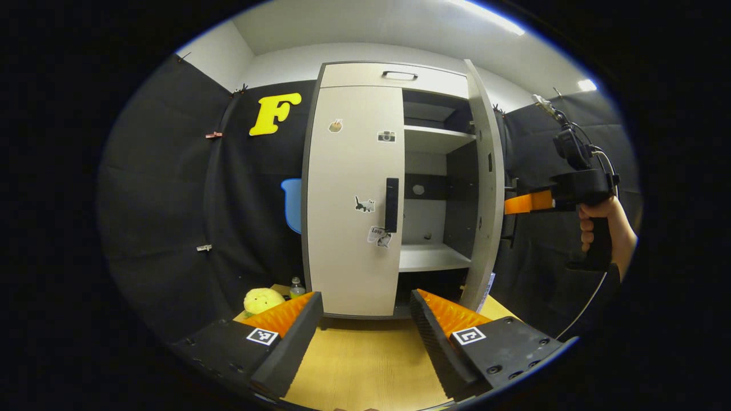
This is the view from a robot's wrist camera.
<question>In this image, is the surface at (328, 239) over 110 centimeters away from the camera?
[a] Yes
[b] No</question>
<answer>b</answer>
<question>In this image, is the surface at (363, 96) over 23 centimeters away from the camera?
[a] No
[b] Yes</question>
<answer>b</answer>
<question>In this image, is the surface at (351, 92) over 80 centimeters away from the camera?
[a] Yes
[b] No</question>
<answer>b</answer>
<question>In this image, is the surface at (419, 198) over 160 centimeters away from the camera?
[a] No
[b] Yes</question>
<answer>a</answer>
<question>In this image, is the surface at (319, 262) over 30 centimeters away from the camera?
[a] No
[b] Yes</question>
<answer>b</answer>
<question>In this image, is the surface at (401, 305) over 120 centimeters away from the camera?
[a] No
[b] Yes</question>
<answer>a</answer>
